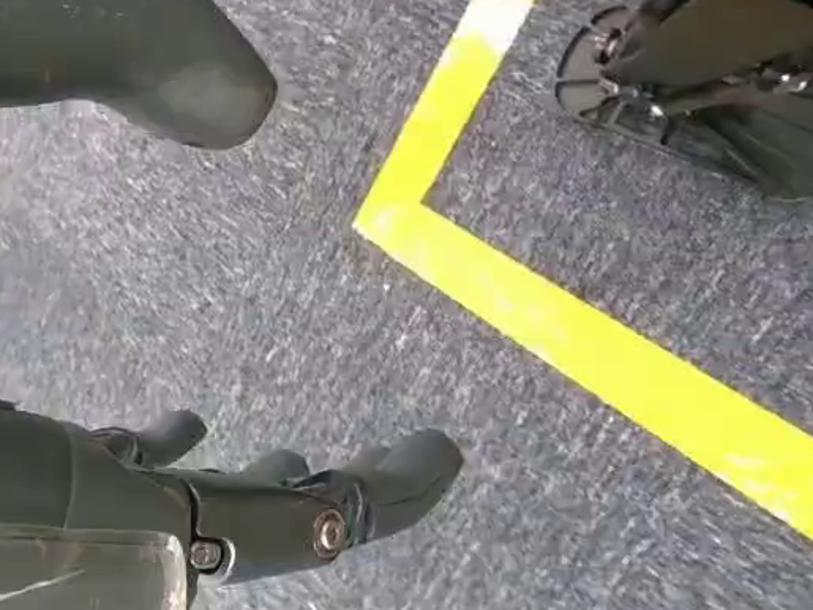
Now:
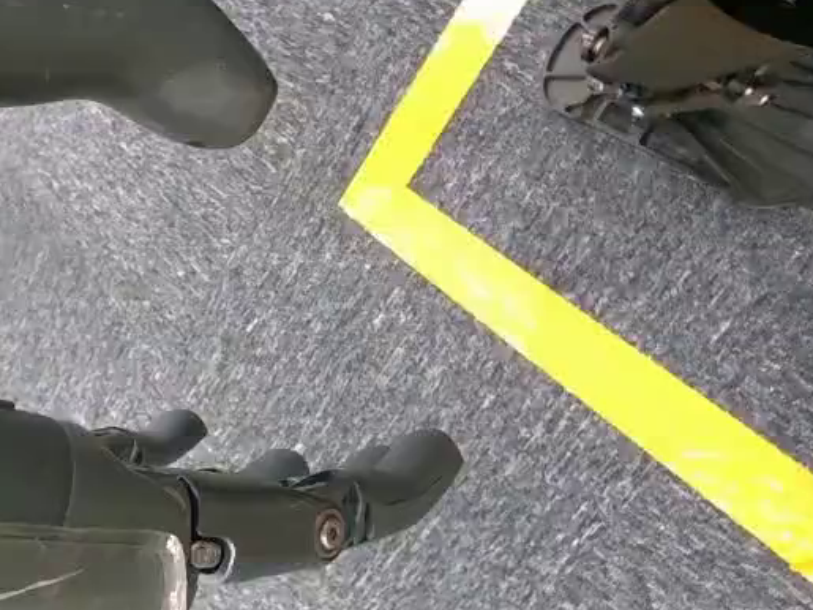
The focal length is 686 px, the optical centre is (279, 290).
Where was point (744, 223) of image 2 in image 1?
[776, 218]
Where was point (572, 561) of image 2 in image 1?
[624, 581]
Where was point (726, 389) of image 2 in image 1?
[773, 391]
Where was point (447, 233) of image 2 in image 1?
[466, 247]
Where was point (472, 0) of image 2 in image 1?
[474, 13]
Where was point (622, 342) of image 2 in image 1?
[658, 348]
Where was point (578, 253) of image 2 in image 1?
[604, 260]
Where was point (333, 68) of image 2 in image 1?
[337, 90]
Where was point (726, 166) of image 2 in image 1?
[754, 161]
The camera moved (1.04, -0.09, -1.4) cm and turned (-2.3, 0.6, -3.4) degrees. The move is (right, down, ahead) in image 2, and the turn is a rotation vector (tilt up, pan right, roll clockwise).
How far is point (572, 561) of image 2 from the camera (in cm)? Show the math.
In image 1: (624, 581)
Lens distortion: small
With the camera's turn undone = (624, 581) rotated by (2.3, -0.6, 3.4) degrees = (593, 567)
Shift in x = 593 − 572 = 21 px
Pixels from centre = 593 − 279 = 314 px
Depth = (focal length × move right − pixels from centre × move ahead) / shift = (686 × 1.04 − 314 × (-1.4)) / 21 = (713.44 − (-439.6)) / 21 = 1153.04 / 21 = 54.9 cm
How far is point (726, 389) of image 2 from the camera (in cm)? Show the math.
In image 1: (773, 391)
Lens distortion: small
With the camera's turn undone = (773, 391) rotated by (2.3, -0.6, 3.4) degrees = (753, 391)
Shift in x = 753 − 726 = 27 px
Pixels from centre = 753 − 279 = 474 px
Depth = (focal length × move right − pixels from centre × move ahead) / shift = (686 × 1.04 − 474 × (-1.4)) / 27 = (713.44 − (-663.6)) / 27 = 1377.04 / 27 = 51.0 cm
